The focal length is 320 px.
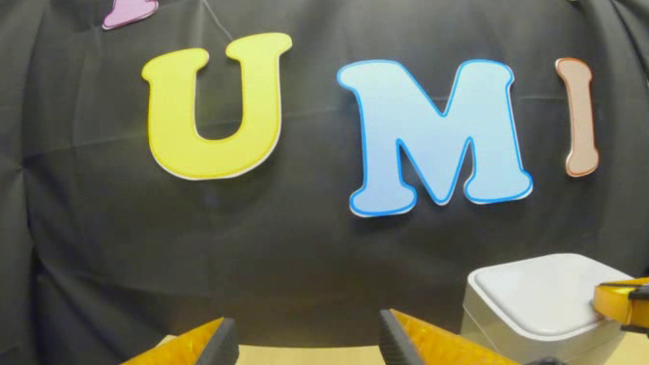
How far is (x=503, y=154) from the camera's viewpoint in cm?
51.2

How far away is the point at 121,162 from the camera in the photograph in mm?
591

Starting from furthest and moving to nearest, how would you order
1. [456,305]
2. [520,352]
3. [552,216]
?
1. [456,305]
2. [552,216]
3. [520,352]

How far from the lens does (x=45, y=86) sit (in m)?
0.59

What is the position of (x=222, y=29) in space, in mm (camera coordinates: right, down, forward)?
(-223, -396, 594)

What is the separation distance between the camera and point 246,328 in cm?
59.8

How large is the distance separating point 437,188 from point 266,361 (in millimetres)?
547

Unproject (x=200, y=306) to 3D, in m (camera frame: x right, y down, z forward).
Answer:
(-0.269, 0.314, 0.595)

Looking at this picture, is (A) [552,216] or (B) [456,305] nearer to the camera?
(A) [552,216]

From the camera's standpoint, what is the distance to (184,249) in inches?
23.33

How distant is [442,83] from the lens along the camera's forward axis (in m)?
0.55

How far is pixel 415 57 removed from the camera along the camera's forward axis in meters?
0.56

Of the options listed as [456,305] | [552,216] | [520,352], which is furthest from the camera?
[456,305]

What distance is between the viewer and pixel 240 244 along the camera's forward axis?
0.59 m

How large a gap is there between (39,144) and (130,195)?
15.82 inches

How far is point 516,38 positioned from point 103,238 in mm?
1053

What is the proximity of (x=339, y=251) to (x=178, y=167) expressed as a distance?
0.38m

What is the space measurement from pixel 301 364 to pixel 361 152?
1.720ft

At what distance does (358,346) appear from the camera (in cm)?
60.6

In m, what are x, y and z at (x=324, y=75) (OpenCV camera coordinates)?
(0.003, -0.248, 0.598)

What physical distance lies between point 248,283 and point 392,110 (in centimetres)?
48.9

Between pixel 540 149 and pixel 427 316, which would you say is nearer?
pixel 540 149

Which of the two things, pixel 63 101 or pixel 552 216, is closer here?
pixel 552 216
